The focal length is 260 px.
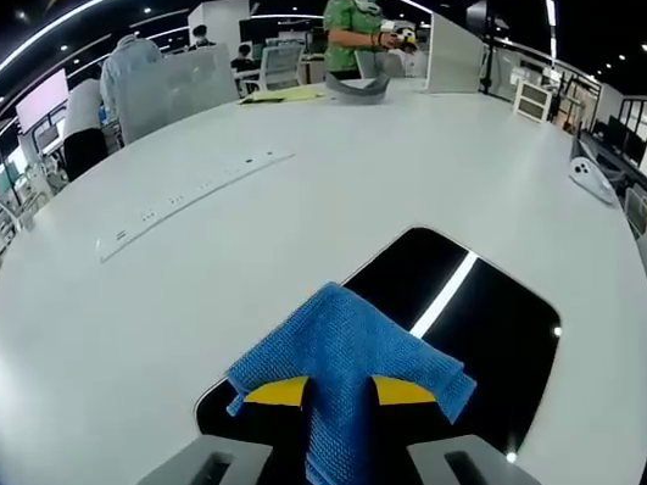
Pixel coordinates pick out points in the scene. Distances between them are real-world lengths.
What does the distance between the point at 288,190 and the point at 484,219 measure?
214 millimetres

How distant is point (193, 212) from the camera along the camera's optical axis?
0.262m

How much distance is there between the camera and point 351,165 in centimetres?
32.1

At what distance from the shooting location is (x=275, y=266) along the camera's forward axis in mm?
197

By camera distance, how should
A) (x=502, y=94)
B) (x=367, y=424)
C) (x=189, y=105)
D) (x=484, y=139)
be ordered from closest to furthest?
(x=367, y=424) → (x=484, y=139) → (x=189, y=105) → (x=502, y=94)

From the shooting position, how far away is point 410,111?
56.4 centimetres

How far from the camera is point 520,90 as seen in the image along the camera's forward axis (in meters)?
0.796

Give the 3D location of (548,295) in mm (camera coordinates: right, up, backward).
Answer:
(197, -41, -158)

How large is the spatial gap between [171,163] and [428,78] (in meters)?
0.937

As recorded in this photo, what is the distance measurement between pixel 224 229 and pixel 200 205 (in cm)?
6.8

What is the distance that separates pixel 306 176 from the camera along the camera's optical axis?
301mm

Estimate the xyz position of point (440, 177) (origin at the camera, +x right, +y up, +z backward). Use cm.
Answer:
(14.8, 8.6, -29.8)

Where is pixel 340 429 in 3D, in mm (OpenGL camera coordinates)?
(7, -83, -93)

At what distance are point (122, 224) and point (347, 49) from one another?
1465 millimetres

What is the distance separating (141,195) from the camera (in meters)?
0.315

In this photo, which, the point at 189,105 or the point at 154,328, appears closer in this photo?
the point at 154,328

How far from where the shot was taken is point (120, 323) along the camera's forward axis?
15.8 cm

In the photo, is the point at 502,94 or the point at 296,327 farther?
the point at 502,94

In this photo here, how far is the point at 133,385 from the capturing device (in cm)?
12.1

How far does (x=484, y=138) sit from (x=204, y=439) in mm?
622

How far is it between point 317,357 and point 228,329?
7.0 centimetres

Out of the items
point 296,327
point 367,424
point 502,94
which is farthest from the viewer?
point 502,94

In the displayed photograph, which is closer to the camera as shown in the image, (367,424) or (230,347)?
(367,424)
